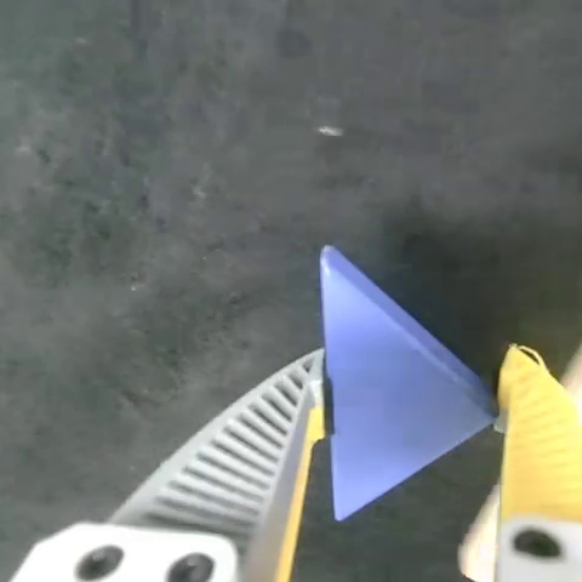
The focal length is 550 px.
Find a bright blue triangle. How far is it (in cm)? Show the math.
Pixel: (409, 403)
Edge pixels: (331, 383), (475, 375)
Size in pixels = √((475 - 331)² + (383 - 375)²) = 144 px
True size ≈ 3.0 cm
Distance = focal length · true size / size in pixels = 550 · 3.0 / 144 = 11.5 cm
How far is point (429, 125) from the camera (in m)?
0.116
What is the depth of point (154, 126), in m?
0.115
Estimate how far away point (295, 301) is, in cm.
13.2
